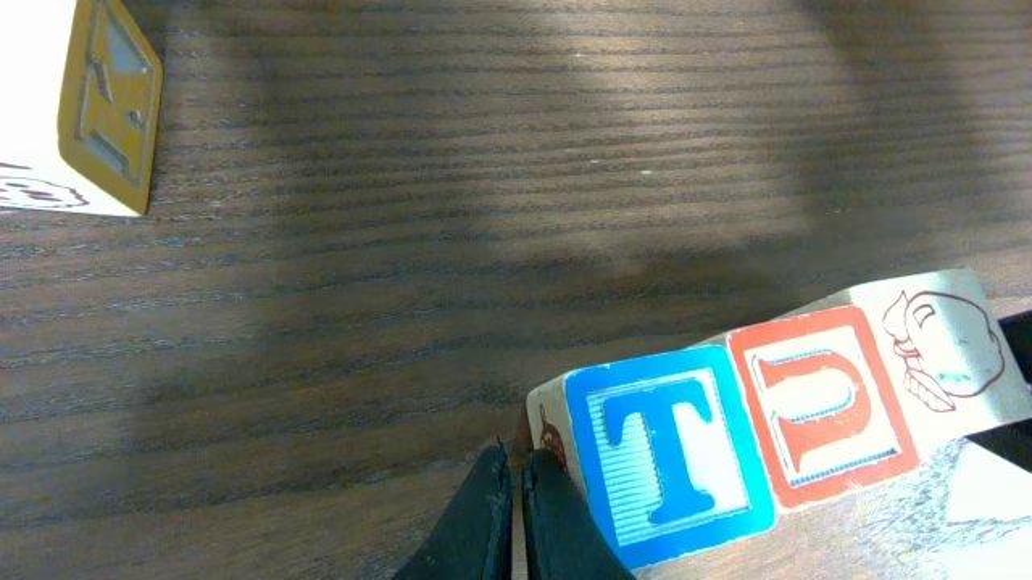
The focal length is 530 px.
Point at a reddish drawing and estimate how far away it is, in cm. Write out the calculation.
Position in the image: (947, 347)
Edges: (927, 292), (964, 397)
Span in pixels = sqrt((964 - 927)^2 + (397 - 292)^2) = 111 px
Real span ≈ 2.0 cm
Distance = focal length * real span / span in pixels = 530 * 2.0 / 111 = 9.5 cm
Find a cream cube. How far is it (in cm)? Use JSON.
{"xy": [81, 66], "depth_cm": 6.8}
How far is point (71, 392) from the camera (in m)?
0.086
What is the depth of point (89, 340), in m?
0.087
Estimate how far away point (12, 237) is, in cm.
8.6
